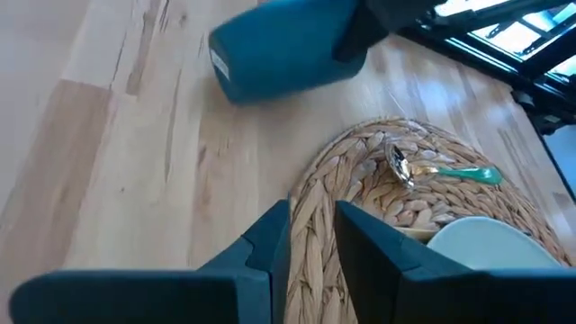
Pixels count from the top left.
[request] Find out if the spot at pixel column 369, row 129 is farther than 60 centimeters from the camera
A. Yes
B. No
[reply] B.
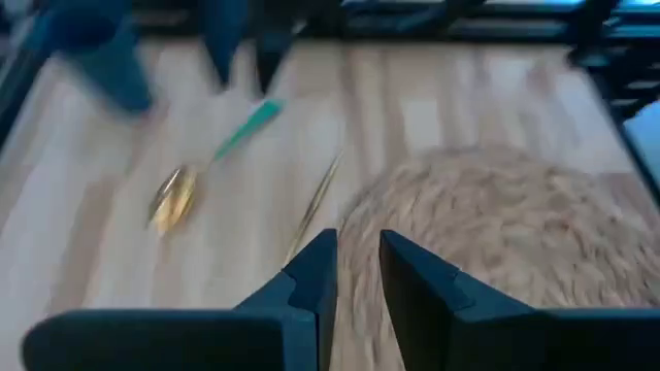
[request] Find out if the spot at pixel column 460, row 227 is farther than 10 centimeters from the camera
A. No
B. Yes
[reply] B.
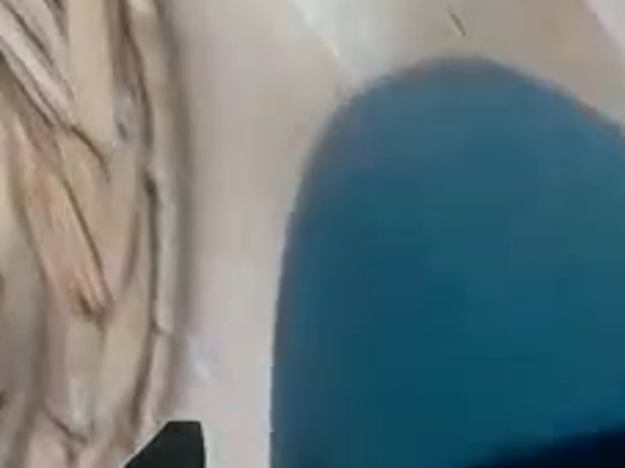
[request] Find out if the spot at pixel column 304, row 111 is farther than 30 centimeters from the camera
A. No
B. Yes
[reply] A.
